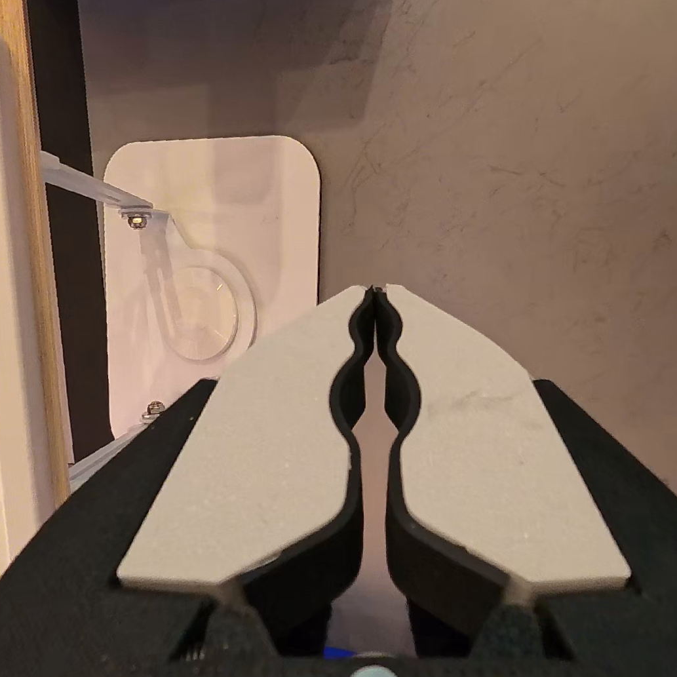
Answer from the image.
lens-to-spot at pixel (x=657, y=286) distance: 254 millimeters
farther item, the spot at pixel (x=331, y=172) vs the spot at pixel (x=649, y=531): the spot at pixel (x=331, y=172)
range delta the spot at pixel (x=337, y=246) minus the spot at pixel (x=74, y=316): -95 millimeters
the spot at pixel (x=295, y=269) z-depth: 333 millimeters
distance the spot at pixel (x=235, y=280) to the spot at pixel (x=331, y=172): 93 millimeters
